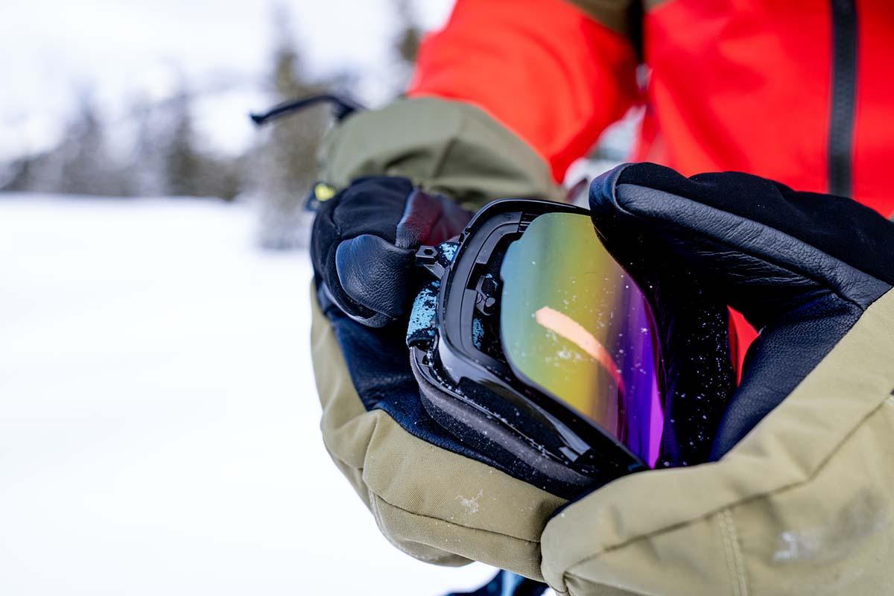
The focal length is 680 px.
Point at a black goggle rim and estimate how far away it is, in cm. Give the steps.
Pixel: (496, 373)
Edge pixels: (461, 237), (587, 475)
Size in pixels = √((587 − 461)² + (475 − 237)²) = 269 px
Physical size ≈ 11.1 cm
Distance from the camera = focal length × physical size / size in pixels = 680 × 11.1 / 269 = 28.1 cm
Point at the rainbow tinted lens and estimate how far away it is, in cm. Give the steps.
Pixel: (582, 328)
Edge pixels: (528, 225), (652, 465)
Size in pixels = √((652 − 528)² + (465 − 225)²) = 270 px
Physical size ≈ 11.6 cm
Distance from the camera = focal length × physical size / size in pixels = 680 × 11.6 / 270 = 29.2 cm
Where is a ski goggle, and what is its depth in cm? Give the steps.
Pixel: (538, 346)
Edge pixels: (468, 226), (618, 475)
Size in pixels = √((618 − 468)² + (475 − 226)²) = 291 px
Physical size ≈ 12.3 cm
Distance from the camera = focal length × physical size / size in pixels = 680 × 12.3 / 291 = 28.7 cm
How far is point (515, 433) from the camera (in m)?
0.282
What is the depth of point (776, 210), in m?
0.312
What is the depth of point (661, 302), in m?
0.329
